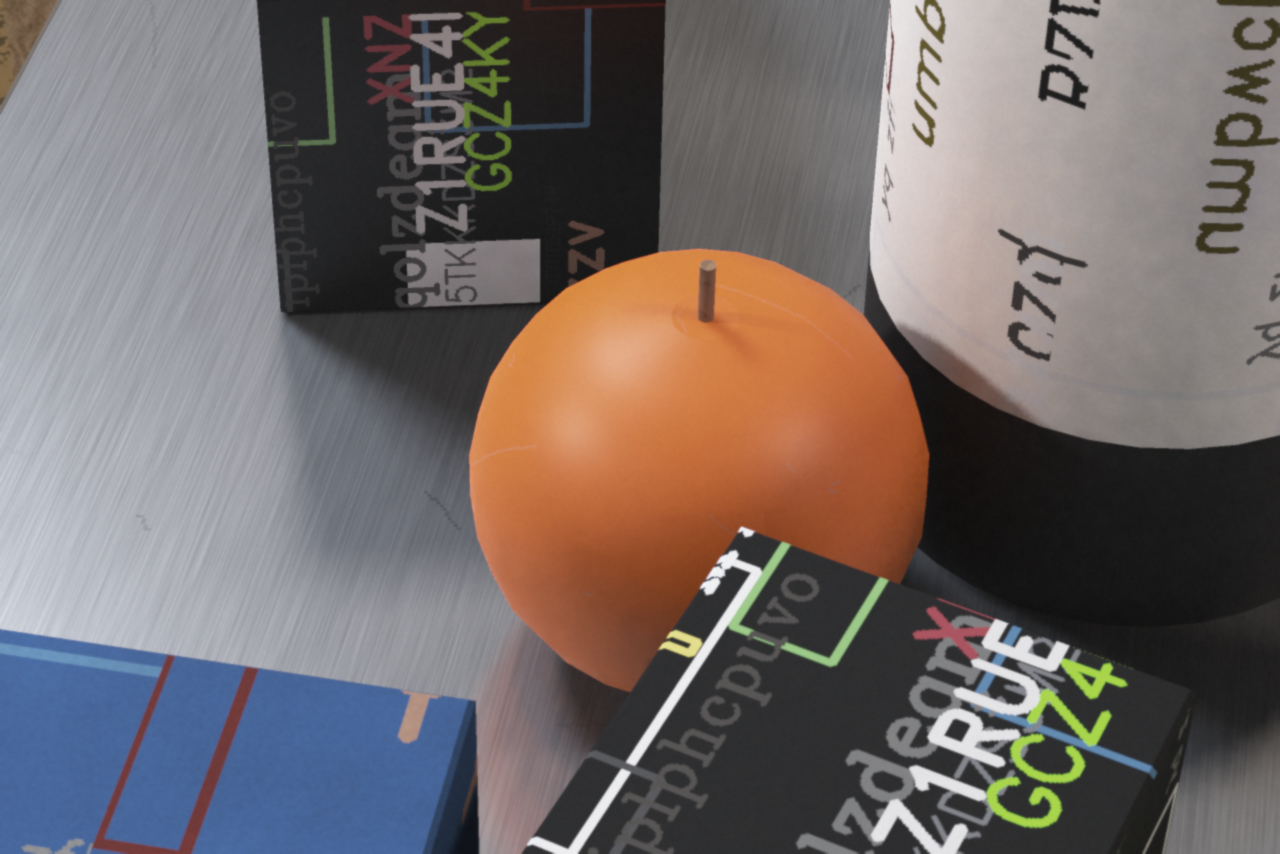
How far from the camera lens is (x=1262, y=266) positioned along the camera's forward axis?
0.474 meters

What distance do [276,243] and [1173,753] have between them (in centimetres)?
21.5

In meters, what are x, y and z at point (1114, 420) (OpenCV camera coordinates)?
(0.072, -0.001, 0.496)

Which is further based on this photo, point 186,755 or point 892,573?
point 892,573

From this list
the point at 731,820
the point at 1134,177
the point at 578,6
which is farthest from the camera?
the point at 578,6

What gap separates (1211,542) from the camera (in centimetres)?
51.4

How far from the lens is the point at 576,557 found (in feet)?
1.560

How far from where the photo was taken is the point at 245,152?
0.610 m

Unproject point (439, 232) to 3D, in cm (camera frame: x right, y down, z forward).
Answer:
(-3.5, -3.4, 56.7)

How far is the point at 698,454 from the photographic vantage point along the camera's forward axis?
0.468 meters

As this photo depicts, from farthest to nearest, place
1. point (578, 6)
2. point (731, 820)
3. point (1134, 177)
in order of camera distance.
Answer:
point (578, 6) > point (1134, 177) > point (731, 820)

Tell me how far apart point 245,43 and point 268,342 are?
0.287 feet

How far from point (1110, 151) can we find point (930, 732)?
3.95 inches

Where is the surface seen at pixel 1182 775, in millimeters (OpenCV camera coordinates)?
(84, 54, 503)

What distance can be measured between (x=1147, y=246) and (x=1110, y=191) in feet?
0.036

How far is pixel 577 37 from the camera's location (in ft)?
1.773

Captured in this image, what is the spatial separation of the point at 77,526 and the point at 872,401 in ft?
0.461

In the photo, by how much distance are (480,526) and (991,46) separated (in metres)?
0.106

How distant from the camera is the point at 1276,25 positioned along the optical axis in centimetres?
44.4

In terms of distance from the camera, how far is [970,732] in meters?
0.406

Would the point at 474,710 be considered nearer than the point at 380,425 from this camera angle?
Yes

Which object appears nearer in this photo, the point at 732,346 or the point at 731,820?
the point at 731,820

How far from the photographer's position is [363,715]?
41.1 cm
